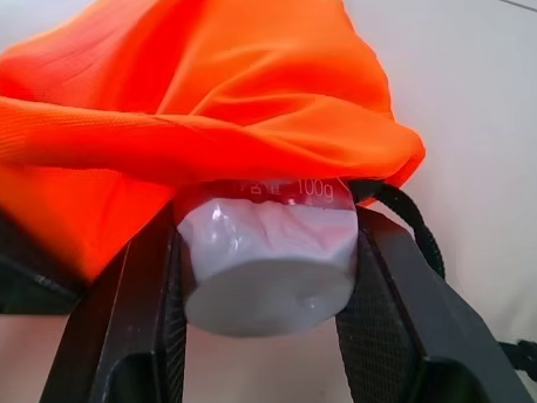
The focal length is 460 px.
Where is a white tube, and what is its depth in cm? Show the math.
Pixel: (265, 245)
Opposite edges: (191, 259), (354, 259)
Apparent size = 354 - 191 = 163 px
Actual size ≈ 2.6 cm
Distance = focal length × actual size / apparent size = 460 × 2.6 / 163 = 7.3 cm
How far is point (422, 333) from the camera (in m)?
0.06
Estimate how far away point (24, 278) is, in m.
0.07
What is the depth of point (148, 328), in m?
0.06
